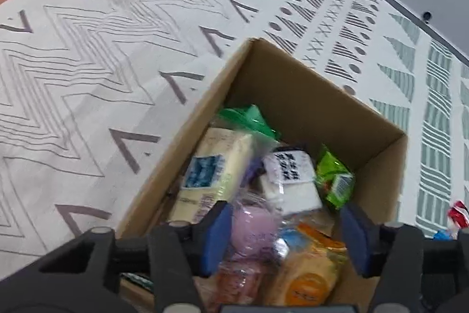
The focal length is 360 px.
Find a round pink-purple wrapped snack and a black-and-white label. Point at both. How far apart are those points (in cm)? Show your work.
Round pink-purple wrapped snack: at (251, 228), depth: about 23.9 cm
Black-and-white label: at (291, 177), depth: about 29.6 cm
Offset in the image plane: about 4.0 cm
Depth offset = 29.6 - 23.9 = 5.7 cm
Total distance = sqrt(offset in the image plane^2 + depth offset^2) = sqrt(4.0^2 + 5.7^2) = 7.0 cm
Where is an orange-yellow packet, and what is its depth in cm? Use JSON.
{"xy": [309, 276], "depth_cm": 23.7}
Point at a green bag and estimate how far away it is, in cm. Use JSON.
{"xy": [249, 118], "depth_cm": 29.6}
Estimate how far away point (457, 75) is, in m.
0.63
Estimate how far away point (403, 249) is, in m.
0.09
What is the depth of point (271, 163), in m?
0.29
